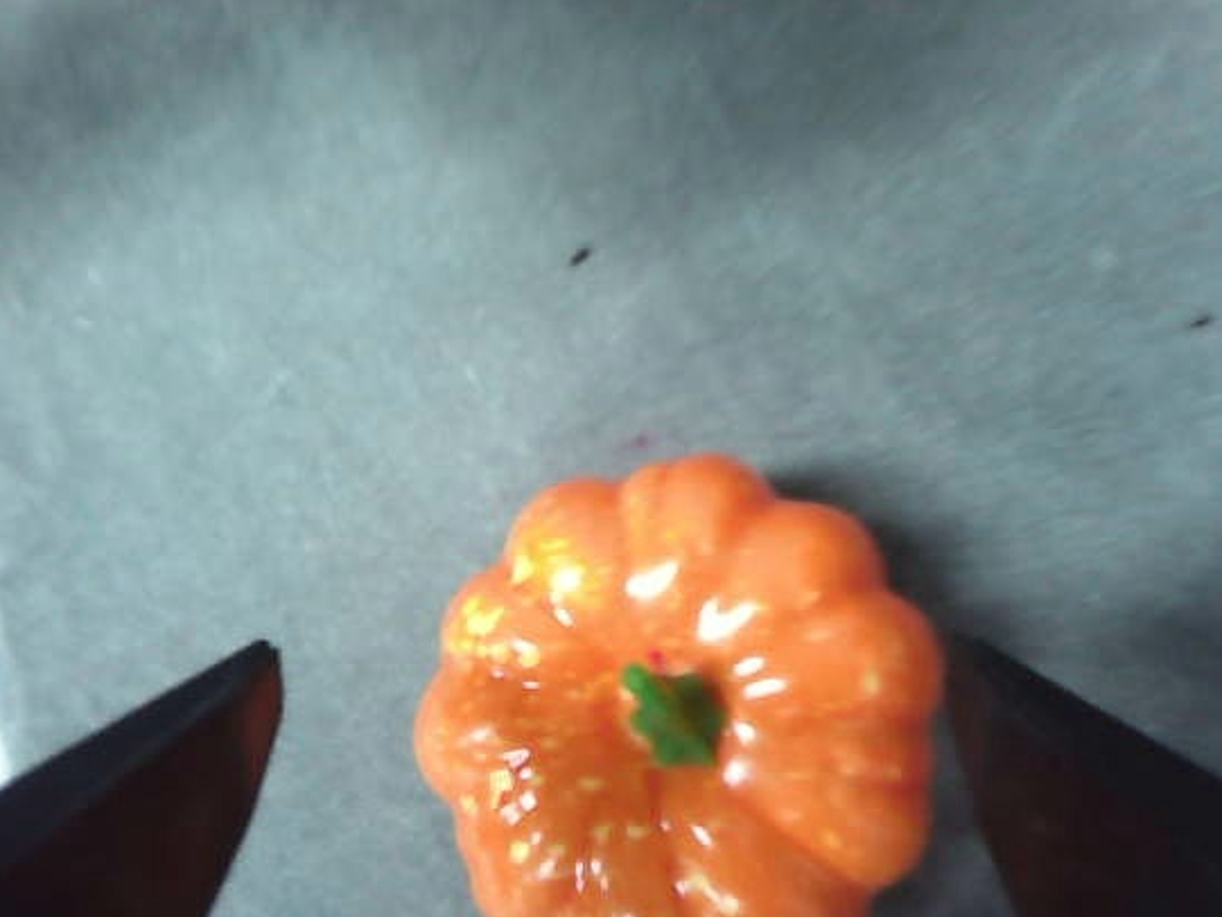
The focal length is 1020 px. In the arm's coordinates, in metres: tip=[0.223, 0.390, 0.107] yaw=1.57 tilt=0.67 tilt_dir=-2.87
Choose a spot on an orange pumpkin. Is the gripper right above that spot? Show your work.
Orange pumpkin: at (671, 735)
Spot straight below the gripper: (645, 676)
Error right in the image ≈ 0.004 m
Error up in the image ≈ -0.008 m
Image right, in the arm's axes = (cos(yaw), sin(yaw)) = (cos(1.57), sin(1.57)) = (0.001, 1.000)
Image up, in the arm's axes = (-sin(yaw), cos(yaw)) = (-1.000, 0.001)
Move = error right × image right + error up × image up = 0.004 × (0.001, 1.000) + (-0.008) × (-1.000, 0.001) = (0.008, 0.004) m
New position = tip + move = (0.223, 0.390) + (0.008, 0.004) = (0.231, 0.394) m
Distance to move = √(0.008² + 0.004²) = 0.009 m
Lined up (within 0.02 m)? 0.009 < 0.02, so yes
